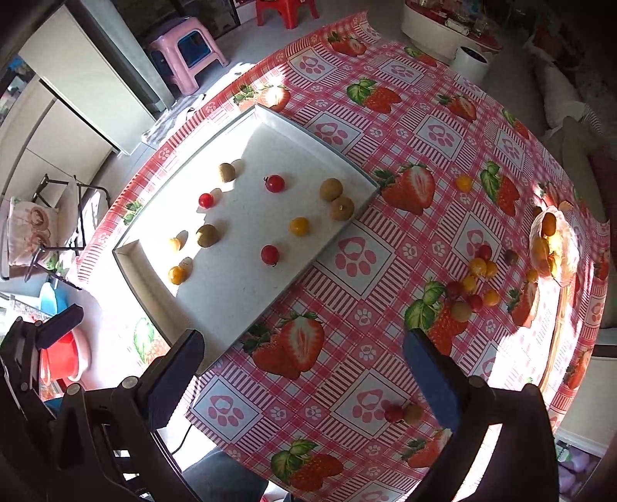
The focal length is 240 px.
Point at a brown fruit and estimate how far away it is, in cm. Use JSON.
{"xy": [331, 189], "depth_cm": 25.8}
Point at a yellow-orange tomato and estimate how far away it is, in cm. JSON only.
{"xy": [463, 182], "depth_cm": 25.3}
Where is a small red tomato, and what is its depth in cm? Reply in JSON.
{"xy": [275, 184], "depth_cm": 26.5}
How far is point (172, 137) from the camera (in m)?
0.26
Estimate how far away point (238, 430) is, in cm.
23.6
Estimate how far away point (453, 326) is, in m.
0.24
